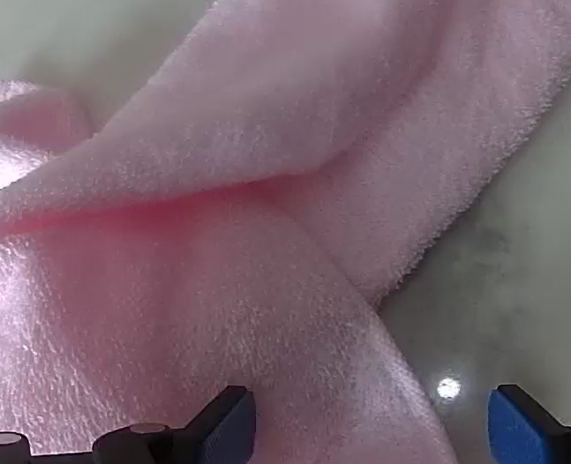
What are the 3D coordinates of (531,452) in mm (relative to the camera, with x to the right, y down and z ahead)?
(43, 40, 107)

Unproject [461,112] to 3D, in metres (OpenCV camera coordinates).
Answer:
(0.056, -0.039, 0.206)

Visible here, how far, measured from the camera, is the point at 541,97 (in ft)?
0.667

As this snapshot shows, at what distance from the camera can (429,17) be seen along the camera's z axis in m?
0.208

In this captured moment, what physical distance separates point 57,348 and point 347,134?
0.343ft

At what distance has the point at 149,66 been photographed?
0.261 m

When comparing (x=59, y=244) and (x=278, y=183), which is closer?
(x=59, y=244)

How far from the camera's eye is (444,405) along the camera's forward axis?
18.3 cm

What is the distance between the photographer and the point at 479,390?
18.2cm

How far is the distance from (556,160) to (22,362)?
16.8 centimetres

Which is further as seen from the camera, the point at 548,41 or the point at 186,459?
the point at 548,41

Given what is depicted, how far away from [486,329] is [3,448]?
14.1 cm

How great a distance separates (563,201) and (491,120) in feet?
0.116

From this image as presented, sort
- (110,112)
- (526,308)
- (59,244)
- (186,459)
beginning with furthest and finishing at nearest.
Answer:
(110,112)
(526,308)
(59,244)
(186,459)

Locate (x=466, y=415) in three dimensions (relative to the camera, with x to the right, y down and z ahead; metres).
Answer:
(0.051, 0.053, 0.181)

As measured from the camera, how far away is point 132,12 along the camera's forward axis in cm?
27.6

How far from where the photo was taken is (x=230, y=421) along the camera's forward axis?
126mm

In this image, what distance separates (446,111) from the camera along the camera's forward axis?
0.677 feet

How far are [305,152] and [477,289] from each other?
0.066m

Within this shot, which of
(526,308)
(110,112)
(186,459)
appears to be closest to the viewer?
(186,459)

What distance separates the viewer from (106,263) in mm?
165

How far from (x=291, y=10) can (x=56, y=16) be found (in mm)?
143

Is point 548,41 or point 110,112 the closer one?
point 548,41
